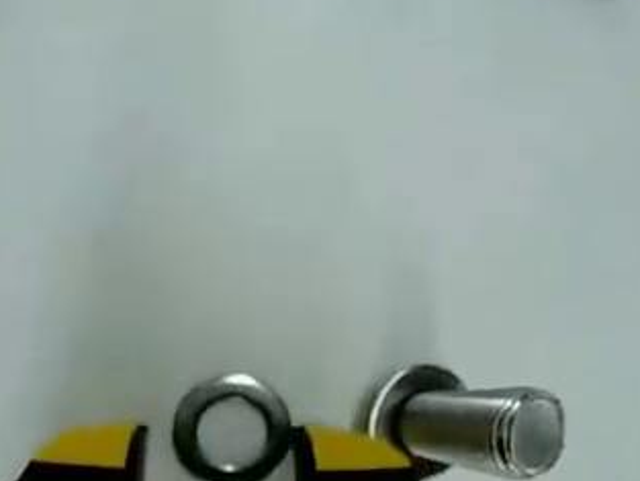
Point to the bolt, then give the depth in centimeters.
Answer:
(467,424), 8.5 centimeters

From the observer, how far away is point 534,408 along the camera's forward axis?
7.3 cm

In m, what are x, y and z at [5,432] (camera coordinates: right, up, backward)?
(-0.095, -0.063, -0.100)

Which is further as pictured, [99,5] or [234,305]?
[99,5]

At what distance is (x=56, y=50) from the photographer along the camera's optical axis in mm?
148

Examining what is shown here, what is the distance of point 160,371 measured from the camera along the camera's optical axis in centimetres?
12.0

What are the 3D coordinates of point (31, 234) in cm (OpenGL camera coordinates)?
(-9.6, 0.2, -12.3)

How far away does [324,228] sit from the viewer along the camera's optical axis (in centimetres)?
14.7

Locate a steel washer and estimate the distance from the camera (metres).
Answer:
[232, 428], 0.119 metres

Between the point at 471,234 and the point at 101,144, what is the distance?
0.14 meters

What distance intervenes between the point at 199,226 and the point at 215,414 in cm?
6.0

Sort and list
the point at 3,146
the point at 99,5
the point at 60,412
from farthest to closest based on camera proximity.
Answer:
the point at 99,5
the point at 3,146
the point at 60,412

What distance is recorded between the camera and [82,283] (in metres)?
0.12

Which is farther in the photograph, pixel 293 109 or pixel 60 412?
pixel 293 109

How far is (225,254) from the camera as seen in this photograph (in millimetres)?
136

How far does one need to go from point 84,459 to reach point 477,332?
0.13 m

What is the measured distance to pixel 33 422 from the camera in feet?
0.34

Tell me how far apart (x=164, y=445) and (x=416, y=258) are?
4.03 inches

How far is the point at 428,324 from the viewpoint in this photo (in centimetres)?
14.5
